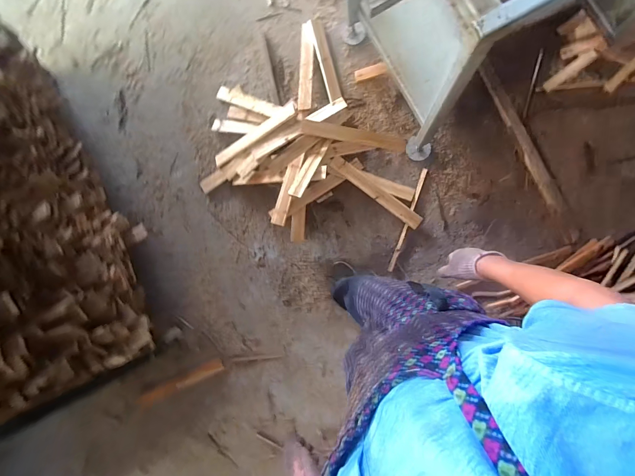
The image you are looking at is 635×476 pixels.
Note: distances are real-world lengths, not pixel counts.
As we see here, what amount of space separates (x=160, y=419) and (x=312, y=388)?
0.74 m

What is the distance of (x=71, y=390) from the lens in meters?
0.92

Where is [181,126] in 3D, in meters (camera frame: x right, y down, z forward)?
(-0.720, -0.589, 1.563)

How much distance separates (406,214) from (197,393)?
1318mm

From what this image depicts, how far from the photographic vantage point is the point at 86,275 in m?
1.11

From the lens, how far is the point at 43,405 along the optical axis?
837 mm

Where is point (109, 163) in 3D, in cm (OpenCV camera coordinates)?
(-107.2, -38.2, 152.3)

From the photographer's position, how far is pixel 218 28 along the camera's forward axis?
1.55m

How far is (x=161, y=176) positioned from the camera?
155.3 cm

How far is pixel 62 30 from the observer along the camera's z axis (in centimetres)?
162.8

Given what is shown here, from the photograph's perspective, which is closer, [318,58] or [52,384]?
[52,384]

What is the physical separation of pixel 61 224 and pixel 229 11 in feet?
4.32

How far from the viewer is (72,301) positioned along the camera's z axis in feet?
3.08

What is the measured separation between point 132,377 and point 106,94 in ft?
4.82

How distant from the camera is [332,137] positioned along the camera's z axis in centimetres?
141.5

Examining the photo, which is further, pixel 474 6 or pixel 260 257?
pixel 260 257

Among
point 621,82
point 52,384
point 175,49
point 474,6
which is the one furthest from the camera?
point 175,49

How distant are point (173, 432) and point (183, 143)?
1433mm

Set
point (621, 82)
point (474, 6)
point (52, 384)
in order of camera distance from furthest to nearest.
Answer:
1. point (621, 82)
2. point (52, 384)
3. point (474, 6)

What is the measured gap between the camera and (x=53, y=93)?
143.1 cm

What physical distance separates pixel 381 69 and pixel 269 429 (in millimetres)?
1780

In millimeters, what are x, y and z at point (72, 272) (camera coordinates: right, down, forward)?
(-888, 125, 1074)

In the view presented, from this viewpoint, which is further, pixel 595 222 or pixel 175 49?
pixel 175 49
